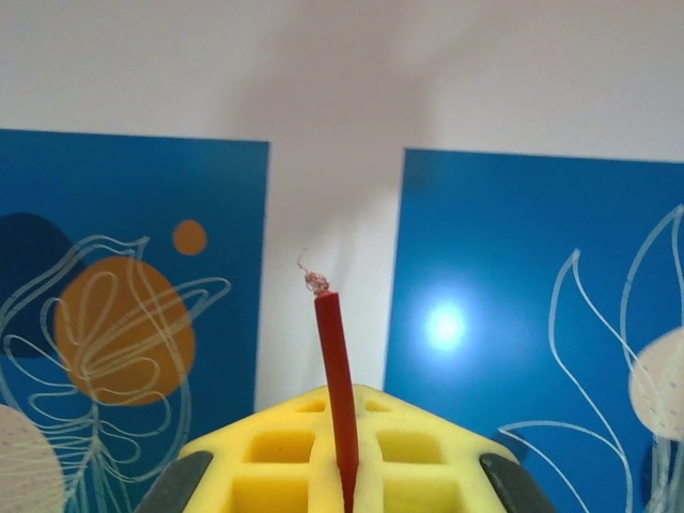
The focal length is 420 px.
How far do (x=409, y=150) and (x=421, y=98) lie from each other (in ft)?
0.15

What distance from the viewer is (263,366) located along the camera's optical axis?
40.9 cm

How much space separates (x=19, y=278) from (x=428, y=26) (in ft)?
1.58

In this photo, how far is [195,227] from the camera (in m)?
0.41

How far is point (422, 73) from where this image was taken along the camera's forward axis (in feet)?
1.18

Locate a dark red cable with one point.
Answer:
(339,364)

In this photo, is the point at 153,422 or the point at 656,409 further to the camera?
the point at 153,422

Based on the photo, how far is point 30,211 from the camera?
1.432ft

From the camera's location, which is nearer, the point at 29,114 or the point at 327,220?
the point at 327,220

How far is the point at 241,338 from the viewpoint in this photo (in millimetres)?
410

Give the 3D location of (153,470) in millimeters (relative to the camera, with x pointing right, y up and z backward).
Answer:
(-198, -227, -441)

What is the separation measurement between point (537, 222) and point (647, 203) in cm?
8.6

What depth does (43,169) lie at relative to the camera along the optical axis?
429 millimetres

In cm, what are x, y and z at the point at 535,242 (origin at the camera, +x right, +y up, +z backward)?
(16.7, 1.2, -35.7)

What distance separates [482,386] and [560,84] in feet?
0.87

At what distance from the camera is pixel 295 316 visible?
15.70 inches

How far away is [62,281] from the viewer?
438 millimetres

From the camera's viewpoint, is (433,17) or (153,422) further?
(153,422)
